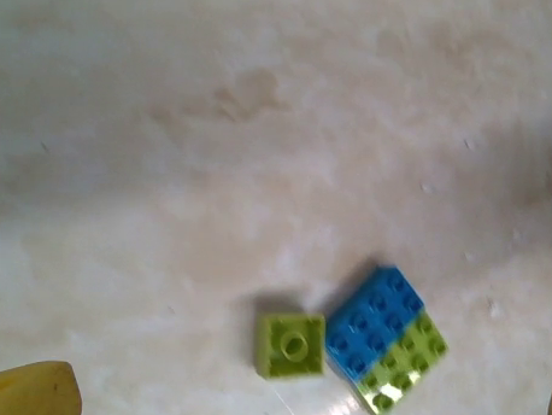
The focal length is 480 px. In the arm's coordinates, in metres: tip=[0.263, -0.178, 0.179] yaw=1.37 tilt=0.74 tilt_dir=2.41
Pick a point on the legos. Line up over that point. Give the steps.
Legos: pixel (374, 339)
Where the gripper would land: (178, 331)
Offset right in the picture ≈ 0.101 m
Offset up in the picture ≈ -0.005 m
Picture right, in the arm's axes = (cos(yaw), sin(yaw)) = (cos(1.37), sin(1.37)) = (0.199, 0.980)
Picture up, in the arm's axes = (-sin(yaw), cos(yaw)) = (-0.980, 0.199)
Move = offset right × picture right + offset up × picture up = 0.101 × (0.199, 0.980) + (-0.005) × (-0.980, 0.199) = (0.025, 0.098) m
Goal = tip + move = (0.263, -0.178) + (0.025, 0.098) = (0.288, -0.080) m
Distance to move = √(0.025² + 0.098²) = 0.101 m
Lined up before the move (within 0.02 m)? 0.101 ≥ 0.02, so no
